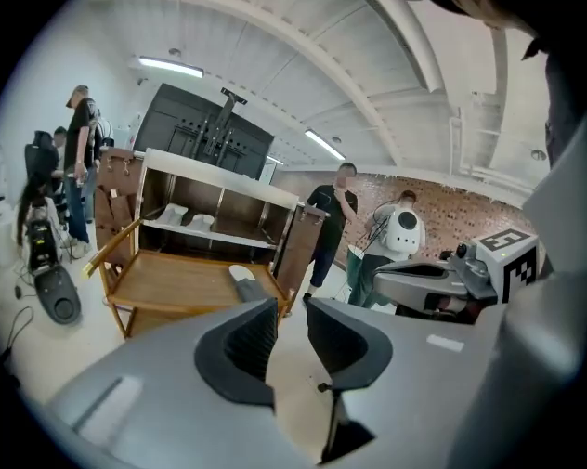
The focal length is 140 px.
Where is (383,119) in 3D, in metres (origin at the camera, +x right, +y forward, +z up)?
(1.556, 1.771, 1.999)

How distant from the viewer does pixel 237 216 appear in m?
1.058

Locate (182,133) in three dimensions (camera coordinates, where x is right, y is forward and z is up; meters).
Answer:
(-0.872, 0.783, 0.797)

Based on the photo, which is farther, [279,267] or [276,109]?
[276,109]

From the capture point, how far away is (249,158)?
1.267m

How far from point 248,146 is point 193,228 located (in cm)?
95.8

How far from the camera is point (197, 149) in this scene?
0.854 m

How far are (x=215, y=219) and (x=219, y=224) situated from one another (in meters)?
0.106

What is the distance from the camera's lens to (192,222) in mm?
616

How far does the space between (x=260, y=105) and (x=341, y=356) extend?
142.16 inches

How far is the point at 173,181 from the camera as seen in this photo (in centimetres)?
75.3

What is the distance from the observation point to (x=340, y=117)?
224.5cm

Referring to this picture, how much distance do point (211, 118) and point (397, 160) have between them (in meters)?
3.538

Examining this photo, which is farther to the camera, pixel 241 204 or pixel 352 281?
pixel 352 281

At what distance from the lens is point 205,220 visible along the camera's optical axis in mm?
659

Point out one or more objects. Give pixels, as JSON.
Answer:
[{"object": "slipper", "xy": [241, 276]}]

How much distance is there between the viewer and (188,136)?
0.822 metres

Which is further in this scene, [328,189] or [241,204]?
[328,189]
